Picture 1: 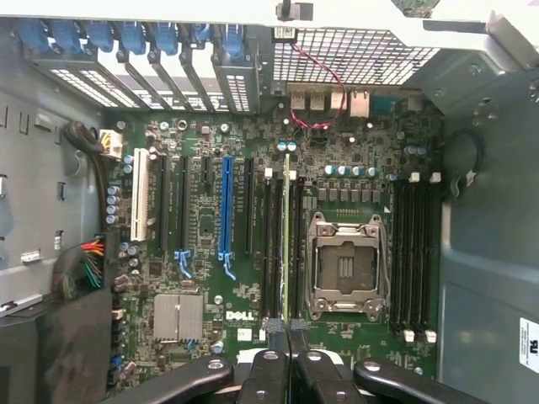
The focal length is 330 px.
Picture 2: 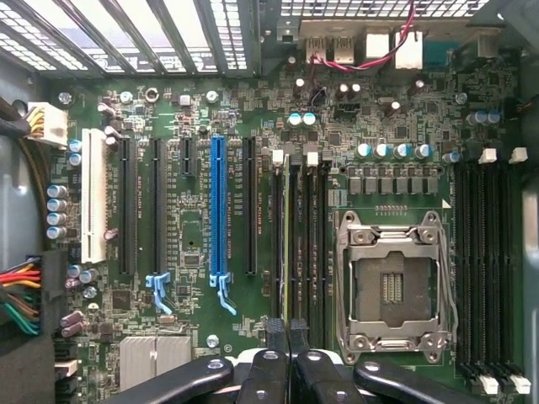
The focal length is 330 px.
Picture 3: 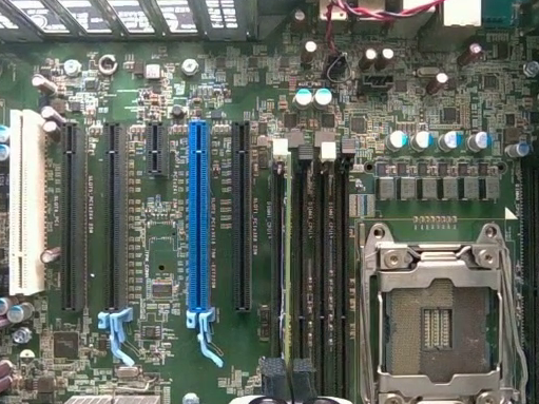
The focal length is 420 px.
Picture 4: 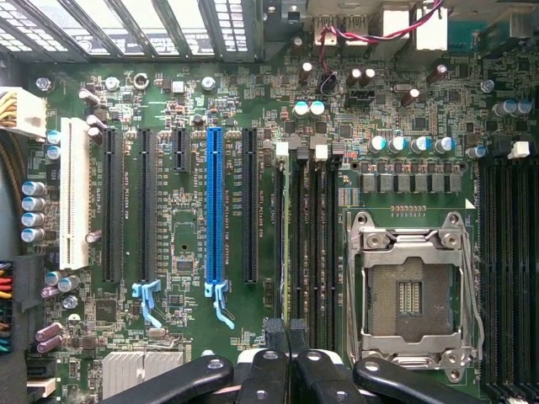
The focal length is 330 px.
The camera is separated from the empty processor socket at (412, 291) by 198 mm.
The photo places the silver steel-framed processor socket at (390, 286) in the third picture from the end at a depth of 223 mm.
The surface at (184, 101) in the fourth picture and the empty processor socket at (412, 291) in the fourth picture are 180 mm apart.
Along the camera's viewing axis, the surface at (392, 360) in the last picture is 195 mm out.
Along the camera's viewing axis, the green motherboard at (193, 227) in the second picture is 225 mm out.
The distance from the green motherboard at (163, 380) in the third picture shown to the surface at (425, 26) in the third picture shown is 212 mm.
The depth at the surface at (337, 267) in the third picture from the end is 219 mm.
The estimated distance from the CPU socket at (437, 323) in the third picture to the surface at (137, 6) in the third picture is 201 mm.
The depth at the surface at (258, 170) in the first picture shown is 319 mm.
